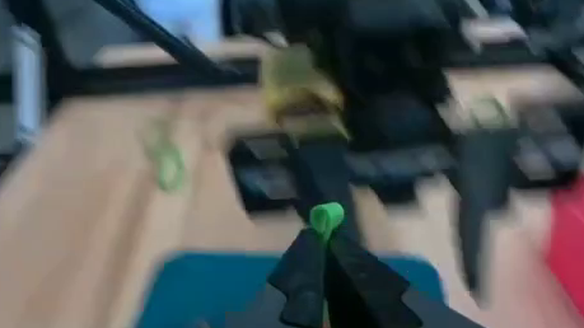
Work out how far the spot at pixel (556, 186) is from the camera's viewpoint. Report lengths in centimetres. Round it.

roughly 21 centimetres

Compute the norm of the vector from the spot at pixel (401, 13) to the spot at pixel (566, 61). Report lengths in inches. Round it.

roughly 21 inches

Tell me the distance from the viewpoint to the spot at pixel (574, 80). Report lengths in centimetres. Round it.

roughly 57 centimetres

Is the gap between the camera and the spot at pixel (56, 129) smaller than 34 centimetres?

nope

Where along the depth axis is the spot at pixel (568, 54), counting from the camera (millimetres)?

roughly 596 millimetres

